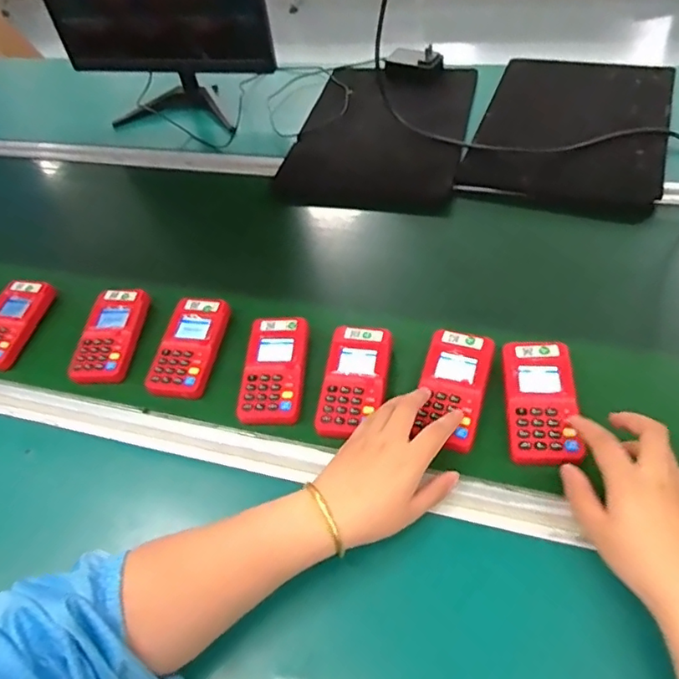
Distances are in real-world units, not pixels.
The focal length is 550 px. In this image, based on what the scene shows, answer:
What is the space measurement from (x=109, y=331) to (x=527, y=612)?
50.4 cm

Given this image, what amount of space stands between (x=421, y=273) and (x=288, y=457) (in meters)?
0.347

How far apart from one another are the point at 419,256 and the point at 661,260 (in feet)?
0.943

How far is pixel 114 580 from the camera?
1.317 ft

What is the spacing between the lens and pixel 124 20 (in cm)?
164.3

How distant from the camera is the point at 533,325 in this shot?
27.81 inches

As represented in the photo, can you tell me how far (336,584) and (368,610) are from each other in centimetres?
3.1

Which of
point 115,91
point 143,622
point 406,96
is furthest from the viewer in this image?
point 115,91

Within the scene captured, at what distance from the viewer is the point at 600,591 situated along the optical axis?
41.5 centimetres

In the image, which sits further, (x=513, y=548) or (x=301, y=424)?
(x=301, y=424)

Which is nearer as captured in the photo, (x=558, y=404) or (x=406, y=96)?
(x=558, y=404)

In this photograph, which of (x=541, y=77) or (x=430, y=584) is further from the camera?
(x=541, y=77)

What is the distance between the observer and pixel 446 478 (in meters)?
0.475

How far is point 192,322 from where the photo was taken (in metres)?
0.617

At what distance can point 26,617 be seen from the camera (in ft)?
1.156

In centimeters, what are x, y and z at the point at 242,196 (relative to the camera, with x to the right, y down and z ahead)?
(-17.2, -25.5, 98.6)

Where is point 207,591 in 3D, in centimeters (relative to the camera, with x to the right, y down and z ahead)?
(-9.7, 18.5, 40.5)

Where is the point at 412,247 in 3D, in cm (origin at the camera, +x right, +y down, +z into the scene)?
(9.9, -12.4, 75.1)

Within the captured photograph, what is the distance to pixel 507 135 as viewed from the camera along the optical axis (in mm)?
775

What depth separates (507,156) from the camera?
2.431ft

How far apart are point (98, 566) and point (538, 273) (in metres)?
0.581

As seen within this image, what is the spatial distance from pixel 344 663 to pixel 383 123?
2.211 feet

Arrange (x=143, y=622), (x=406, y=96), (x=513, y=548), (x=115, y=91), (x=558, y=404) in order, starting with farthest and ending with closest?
1. (x=115, y=91)
2. (x=406, y=96)
3. (x=558, y=404)
4. (x=513, y=548)
5. (x=143, y=622)
